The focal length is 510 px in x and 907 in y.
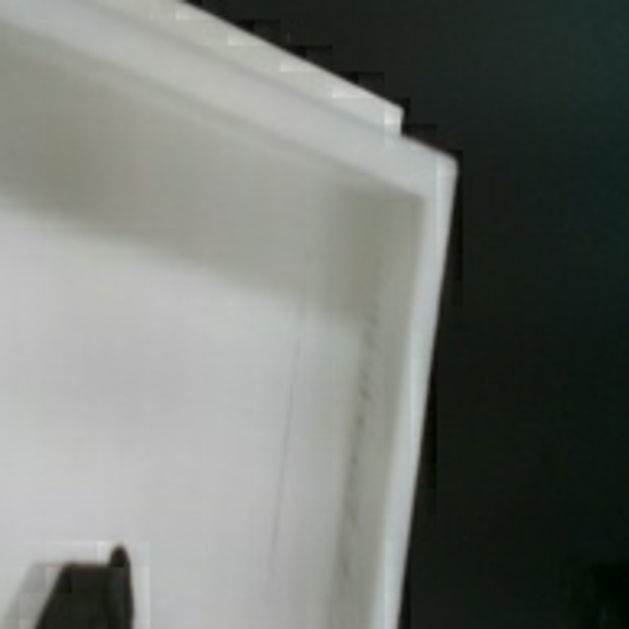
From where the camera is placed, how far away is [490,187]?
211 mm

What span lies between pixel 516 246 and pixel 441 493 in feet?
0.216

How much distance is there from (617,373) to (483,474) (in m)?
0.066

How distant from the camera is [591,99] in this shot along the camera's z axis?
0.713 feet

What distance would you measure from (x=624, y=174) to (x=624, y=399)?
0.182 ft

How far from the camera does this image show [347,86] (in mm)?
183

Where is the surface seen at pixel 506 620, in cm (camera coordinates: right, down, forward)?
(8.4, 7.5, 22.4)

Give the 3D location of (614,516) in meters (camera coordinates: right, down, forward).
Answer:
(0.134, 0.051, 0.231)

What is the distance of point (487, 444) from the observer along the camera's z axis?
8.56 inches

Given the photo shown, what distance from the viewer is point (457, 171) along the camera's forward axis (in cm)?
20.9

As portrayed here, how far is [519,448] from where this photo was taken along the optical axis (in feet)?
0.723

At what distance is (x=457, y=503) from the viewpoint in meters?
0.216

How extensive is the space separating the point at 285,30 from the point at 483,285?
0.323ft

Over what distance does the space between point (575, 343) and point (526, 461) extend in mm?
35

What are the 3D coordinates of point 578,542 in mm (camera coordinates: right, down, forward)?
(117, 57, 229)

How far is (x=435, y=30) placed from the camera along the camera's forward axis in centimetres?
20.3

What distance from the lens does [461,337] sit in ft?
0.697

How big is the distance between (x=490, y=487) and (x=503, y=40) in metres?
0.104
